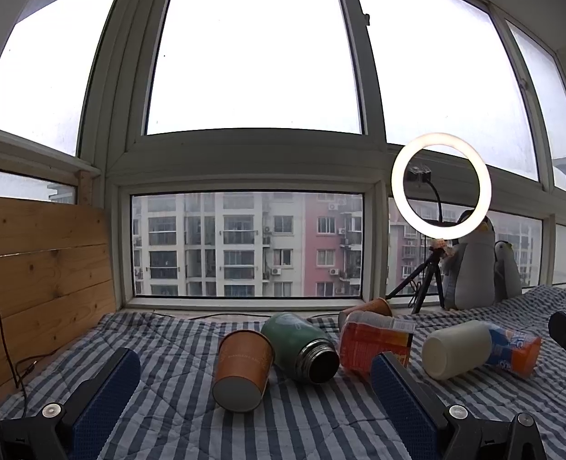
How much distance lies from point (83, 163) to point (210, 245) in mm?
398

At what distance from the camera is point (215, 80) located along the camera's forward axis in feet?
2.279

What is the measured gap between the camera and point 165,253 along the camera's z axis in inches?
28.28

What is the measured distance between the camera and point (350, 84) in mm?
730

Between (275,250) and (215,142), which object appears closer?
(215,142)

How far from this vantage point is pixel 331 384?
0.319 metres

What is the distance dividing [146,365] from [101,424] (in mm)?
334

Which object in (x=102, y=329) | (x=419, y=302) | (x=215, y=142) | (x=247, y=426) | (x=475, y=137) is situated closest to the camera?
(x=247, y=426)

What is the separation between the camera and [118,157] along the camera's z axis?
63.9cm

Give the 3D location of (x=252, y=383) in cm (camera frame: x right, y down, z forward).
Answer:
(-2.8, 15.2, 24.9)

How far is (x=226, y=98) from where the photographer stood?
0.697 metres

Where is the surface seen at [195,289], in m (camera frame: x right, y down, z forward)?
(-0.237, 0.160, 0.729)

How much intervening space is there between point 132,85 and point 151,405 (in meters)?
0.788

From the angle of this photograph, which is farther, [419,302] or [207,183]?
[207,183]

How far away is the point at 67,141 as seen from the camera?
0.528m

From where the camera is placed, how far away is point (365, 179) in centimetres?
69.8

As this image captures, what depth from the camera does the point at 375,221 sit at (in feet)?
2.346

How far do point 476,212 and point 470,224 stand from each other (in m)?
0.036

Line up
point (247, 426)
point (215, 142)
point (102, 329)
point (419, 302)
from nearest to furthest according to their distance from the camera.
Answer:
point (247, 426) < point (102, 329) < point (419, 302) < point (215, 142)

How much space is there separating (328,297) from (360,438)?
0.555 metres

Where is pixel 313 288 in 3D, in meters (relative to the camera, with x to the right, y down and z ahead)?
(0.085, 0.160, 0.758)

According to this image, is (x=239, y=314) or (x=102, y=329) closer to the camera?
(x=102, y=329)

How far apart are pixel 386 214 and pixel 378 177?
0.099 metres
